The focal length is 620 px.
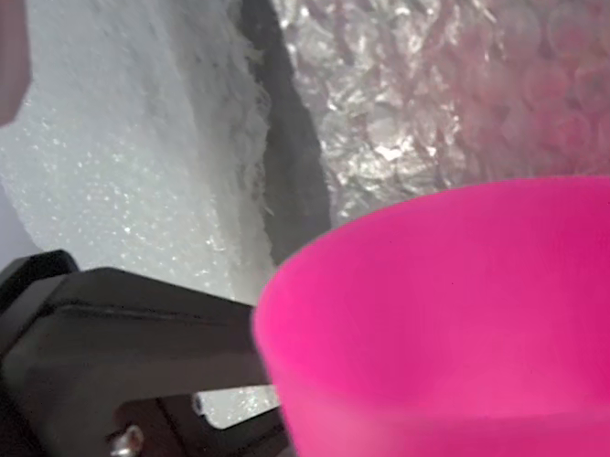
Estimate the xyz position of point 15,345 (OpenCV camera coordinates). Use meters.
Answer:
(-0.056, 0.024, 0.147)

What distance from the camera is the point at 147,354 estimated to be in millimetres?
143

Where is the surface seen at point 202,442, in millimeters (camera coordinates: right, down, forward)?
(-23, 48, 156)

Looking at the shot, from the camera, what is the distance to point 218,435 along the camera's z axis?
0.159 meters

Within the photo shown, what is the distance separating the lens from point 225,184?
267 mm

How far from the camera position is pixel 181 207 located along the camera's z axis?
306mm

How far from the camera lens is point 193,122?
0.271 metres

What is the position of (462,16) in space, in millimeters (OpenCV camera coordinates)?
(36, -44, 144)

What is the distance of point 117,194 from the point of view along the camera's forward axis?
360mm

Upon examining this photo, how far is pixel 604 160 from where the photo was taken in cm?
12.0

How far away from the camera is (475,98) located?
5.76 inches

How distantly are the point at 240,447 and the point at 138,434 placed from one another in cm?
2.3

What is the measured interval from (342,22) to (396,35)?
0.069 feet

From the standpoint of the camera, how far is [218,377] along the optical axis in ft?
0.479
